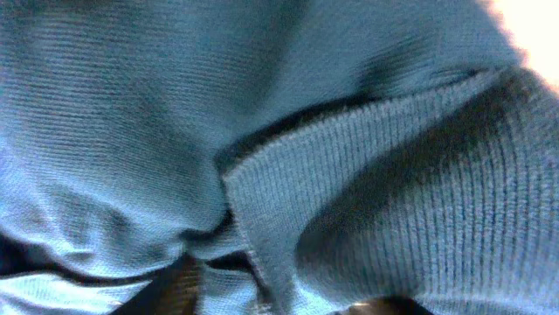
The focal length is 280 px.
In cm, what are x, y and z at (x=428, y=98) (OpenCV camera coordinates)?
(3.9, -1.5, 7.3)

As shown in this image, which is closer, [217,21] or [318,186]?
[217,21]

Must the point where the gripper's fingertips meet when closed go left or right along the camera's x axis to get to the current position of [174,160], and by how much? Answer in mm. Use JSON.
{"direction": "left", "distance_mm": 29}

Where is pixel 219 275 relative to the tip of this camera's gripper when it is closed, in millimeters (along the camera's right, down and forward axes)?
(-19, 6, 2)

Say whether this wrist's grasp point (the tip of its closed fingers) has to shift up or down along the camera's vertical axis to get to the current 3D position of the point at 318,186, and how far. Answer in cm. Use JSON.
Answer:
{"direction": "up", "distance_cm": 2.6}

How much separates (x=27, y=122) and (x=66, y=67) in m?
0.019

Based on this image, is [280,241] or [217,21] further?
[280,241]

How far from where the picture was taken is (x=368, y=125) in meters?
0.077

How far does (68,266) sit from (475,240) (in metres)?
0.128

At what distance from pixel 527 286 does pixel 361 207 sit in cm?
4.6

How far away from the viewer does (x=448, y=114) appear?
73mm

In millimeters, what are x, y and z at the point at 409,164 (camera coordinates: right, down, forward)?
(36, 2, 76)

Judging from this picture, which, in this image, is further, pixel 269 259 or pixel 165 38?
pixel 269 259

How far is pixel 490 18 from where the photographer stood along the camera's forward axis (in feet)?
0.205

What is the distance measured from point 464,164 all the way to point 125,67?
0.088 m

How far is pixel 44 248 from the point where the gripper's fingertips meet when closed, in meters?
0.080

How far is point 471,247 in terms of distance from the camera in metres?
0.072

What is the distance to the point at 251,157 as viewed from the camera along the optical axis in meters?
0.082

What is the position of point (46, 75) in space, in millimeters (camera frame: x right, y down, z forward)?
(-57, -20, 70)

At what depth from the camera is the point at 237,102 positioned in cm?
7.6

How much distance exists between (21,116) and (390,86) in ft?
0.314

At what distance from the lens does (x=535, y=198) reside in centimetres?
6.7

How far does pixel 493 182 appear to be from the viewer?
0.069 metres

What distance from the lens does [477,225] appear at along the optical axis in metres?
0.072

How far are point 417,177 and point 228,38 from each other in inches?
2.35
